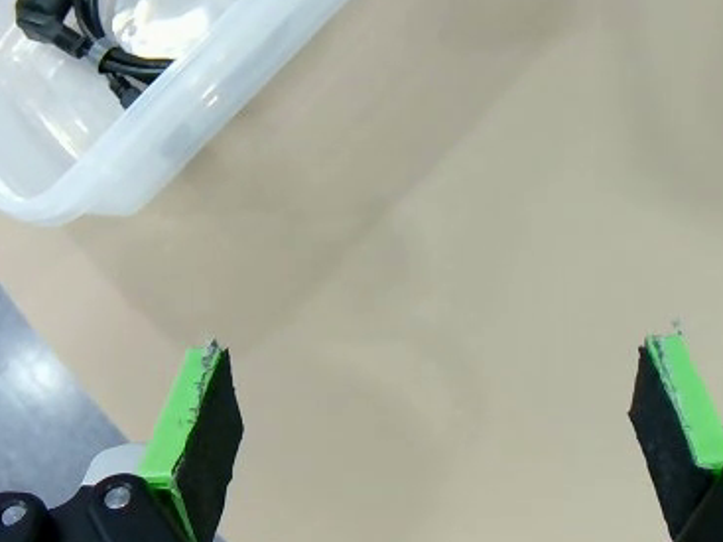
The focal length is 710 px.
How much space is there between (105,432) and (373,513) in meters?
1.120

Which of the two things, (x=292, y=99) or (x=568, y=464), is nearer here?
(x=568, y=464)

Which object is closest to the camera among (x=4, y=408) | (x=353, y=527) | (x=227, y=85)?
(x=227, y=85)

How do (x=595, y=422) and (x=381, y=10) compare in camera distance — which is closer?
(x=595, y=422)

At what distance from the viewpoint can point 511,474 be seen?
0.389m

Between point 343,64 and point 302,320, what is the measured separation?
15.5 cm

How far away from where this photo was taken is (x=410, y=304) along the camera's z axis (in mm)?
403

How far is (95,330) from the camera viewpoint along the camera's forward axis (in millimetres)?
425

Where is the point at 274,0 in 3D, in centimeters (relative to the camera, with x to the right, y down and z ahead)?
(-4.3, -12.6, 31.9)

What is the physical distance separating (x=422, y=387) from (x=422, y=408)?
0.012 m

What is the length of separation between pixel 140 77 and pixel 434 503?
30.1 cm

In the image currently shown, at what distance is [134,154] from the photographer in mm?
329

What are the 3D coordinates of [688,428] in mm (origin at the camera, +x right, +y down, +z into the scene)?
(52, 26, 106)

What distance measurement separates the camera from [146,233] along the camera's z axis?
1.398 feet

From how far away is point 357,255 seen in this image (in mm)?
409

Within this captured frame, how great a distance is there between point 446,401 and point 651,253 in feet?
0.478

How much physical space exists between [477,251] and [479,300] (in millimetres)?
28

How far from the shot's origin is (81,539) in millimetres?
97

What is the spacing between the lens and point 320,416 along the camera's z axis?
0.404 m

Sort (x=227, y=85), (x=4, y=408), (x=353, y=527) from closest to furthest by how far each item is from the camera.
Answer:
(x=227, y=85) → (x=353, y=527) → (x=4, y=408)

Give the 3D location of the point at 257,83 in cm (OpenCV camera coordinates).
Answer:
(-6.3, -11.0, 41.2)

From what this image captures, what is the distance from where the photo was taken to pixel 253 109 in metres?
0.424
